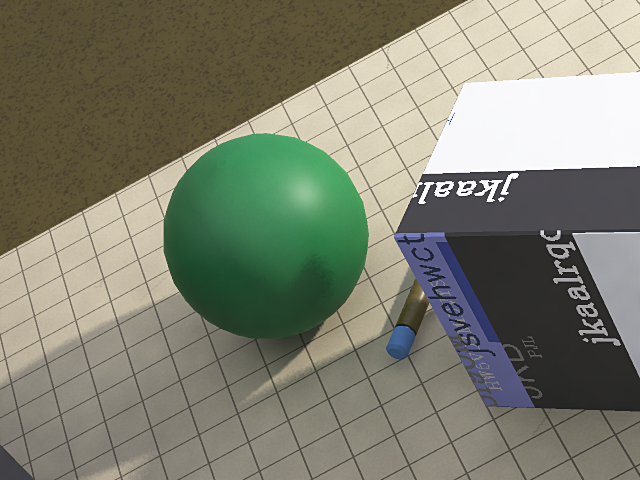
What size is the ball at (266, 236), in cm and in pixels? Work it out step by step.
Actual size ≈ 6.6 cm
Edge pixels: (266, 133), (266, 338)
Apparent size = 338 − 133 = 205 px
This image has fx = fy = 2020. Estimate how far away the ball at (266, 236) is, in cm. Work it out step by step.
Distance from the camera = focal length × actual size ÷ apparent size = 2020 × 6.6 ÷ 205 = 65.0 cm
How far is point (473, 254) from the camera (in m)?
0.561
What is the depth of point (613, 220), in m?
0.535
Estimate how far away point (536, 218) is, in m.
0.548
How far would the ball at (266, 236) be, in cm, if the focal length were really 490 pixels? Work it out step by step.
Distance from the camera = focal length × actual size ÷ apparent size = 490 × 6.6 ÷ 205 = 15.8 cm
